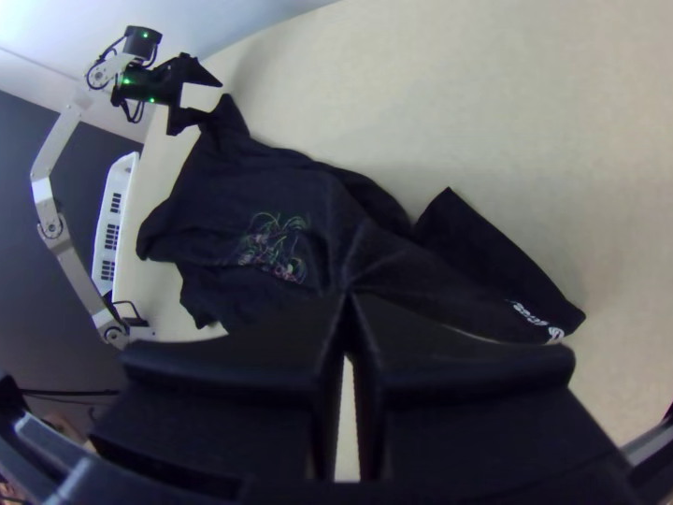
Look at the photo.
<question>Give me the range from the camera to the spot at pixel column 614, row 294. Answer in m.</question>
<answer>0.199 m</answer>
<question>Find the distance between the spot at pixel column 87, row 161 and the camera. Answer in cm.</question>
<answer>128.1 cm</answer>
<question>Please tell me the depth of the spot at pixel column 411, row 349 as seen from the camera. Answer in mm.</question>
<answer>52 mm</answer>
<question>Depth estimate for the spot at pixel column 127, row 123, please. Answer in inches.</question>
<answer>48.7 in</answer>
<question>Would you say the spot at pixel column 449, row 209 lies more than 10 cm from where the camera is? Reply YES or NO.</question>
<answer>YES</answer>
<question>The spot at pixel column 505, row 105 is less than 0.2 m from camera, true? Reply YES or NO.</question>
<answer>NO</answer>
